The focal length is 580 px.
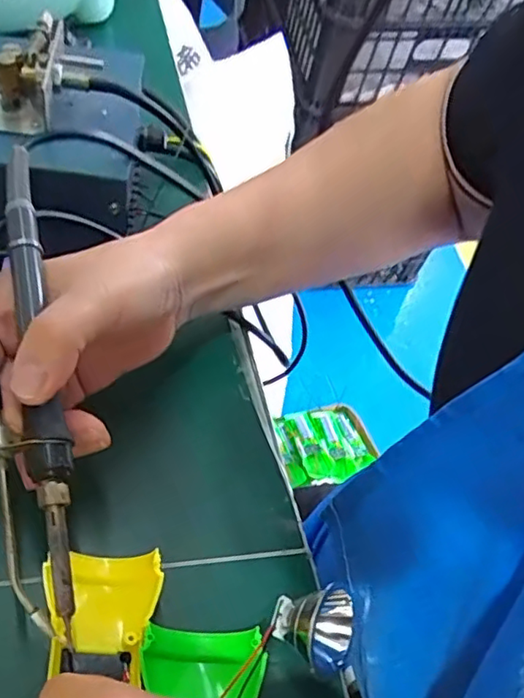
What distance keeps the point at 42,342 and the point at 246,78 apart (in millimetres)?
1065

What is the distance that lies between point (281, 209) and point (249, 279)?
0.036 m

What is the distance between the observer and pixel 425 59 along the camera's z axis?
48.10 inches

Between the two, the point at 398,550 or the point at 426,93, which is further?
the point at 426,93

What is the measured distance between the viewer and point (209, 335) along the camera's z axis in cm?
37.1

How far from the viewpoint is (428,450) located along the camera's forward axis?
0.206 metres

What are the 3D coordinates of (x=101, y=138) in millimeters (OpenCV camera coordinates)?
(-82, -97, 316)

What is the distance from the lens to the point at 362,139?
37.3 cm

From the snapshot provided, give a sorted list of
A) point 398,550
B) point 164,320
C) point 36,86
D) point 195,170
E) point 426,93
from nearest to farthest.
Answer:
point 398,550
point 164,320
point 36,86
point 426,93
point 195,170

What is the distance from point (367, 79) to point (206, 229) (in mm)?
988

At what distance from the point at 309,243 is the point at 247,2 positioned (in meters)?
1.501

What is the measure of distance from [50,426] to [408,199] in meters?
0.240

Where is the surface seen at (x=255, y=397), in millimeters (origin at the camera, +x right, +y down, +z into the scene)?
(-6, 31, 348)

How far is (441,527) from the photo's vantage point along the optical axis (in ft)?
0.653

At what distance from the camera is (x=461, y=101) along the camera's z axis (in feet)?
1.148

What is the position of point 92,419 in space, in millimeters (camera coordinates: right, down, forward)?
(-72, 30, 239)

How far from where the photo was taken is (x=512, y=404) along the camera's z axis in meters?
0.183

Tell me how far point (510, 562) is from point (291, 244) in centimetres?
20.6

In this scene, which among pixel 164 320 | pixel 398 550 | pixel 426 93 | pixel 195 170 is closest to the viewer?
pixel 398 550

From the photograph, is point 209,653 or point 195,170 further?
point 195,170

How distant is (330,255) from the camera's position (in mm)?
366

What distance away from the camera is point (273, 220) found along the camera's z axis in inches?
13.12

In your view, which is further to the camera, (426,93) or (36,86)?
(426,93)
